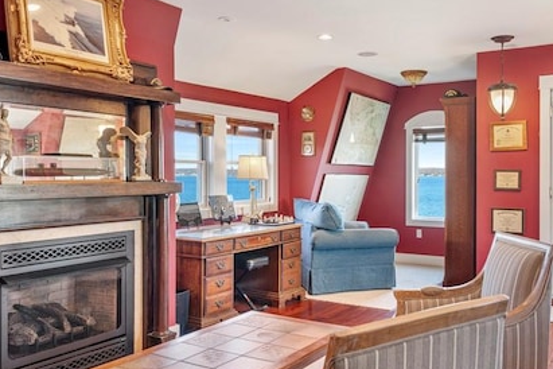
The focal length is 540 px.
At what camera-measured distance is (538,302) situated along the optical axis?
2383mm

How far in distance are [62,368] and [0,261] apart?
778 mm

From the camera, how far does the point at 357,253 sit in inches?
227

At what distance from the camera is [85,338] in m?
3.49

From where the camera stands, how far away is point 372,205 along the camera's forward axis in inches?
315

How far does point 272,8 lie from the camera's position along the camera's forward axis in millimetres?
4085

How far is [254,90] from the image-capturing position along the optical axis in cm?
637

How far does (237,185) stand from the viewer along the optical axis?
21.1 ft

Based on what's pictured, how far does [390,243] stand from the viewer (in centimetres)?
576

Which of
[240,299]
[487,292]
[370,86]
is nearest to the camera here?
[487,292]

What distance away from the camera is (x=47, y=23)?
3202 mm

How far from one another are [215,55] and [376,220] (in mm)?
3779

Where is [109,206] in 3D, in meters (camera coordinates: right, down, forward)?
(-1.05, 0.14, 3.57)

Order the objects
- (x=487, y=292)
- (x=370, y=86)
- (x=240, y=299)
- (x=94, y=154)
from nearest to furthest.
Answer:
(x=487, y=292)
(x=94, y=154)
(x=240, y=299)
(x=370, y=86)

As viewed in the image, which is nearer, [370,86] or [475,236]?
[475,236]

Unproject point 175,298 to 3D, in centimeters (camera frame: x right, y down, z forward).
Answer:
(-75, 86, 414)

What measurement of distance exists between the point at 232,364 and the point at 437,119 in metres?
5.73

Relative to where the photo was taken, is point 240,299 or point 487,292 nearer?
point 487,292

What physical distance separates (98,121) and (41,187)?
26.5 inches

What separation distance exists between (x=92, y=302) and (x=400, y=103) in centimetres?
536

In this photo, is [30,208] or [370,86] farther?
[370,86]

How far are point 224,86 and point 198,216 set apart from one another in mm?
1531

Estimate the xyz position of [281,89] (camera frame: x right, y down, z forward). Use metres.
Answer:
(0.08, -1.14, 6.57)
